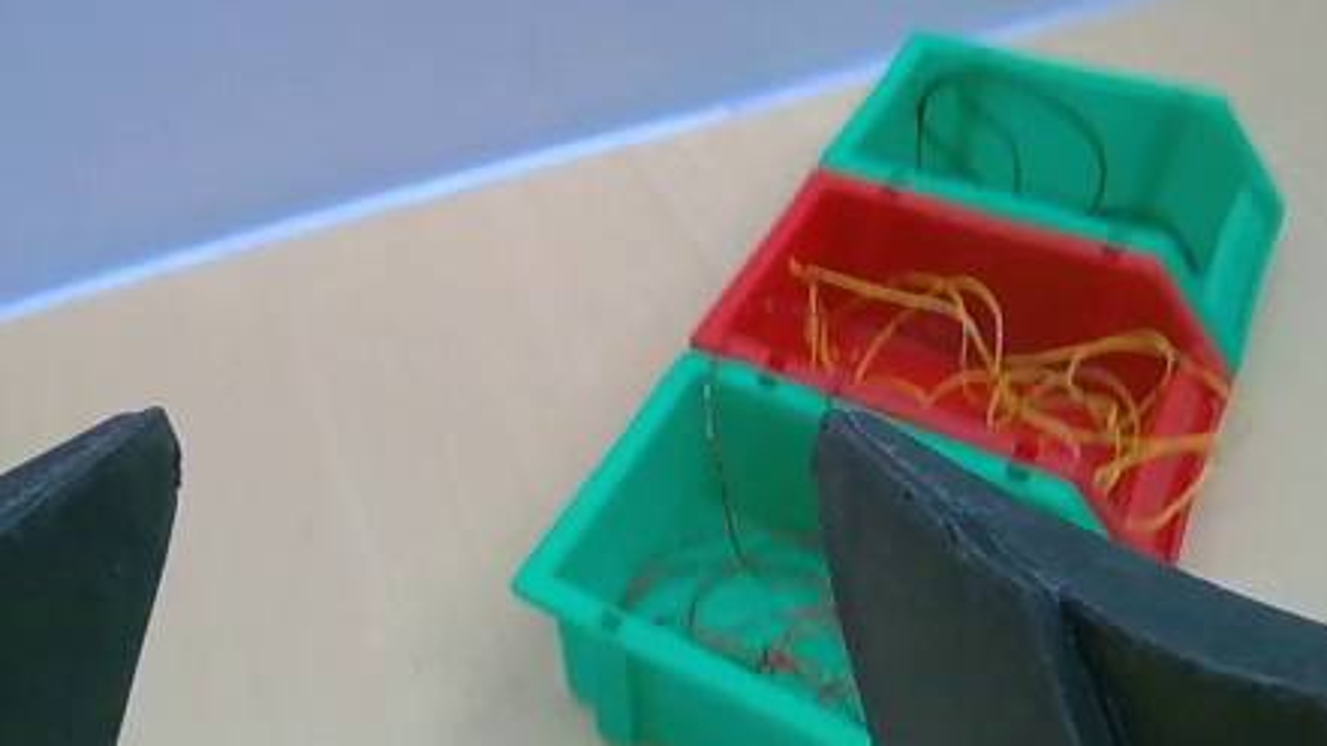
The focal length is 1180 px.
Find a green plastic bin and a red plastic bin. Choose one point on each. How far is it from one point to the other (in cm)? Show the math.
Green plastic bin: at (1147, 166), depth ≈ 53.8 cm
Red plastic bin: at (1066, 290), depth ≈ 46.1 cm
Gap in the image plane ≈ 9.3 cm
Depth gap = 53.8 - 46.1 = 7.7 cm
Distance = sqrt(gap in the image plane^2 + depth gap^2) = sqrt(9.3^2 + 7.7^2) = 12.1 cm
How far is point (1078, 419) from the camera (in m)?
0.456
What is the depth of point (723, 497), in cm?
45.0
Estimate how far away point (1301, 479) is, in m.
0.457
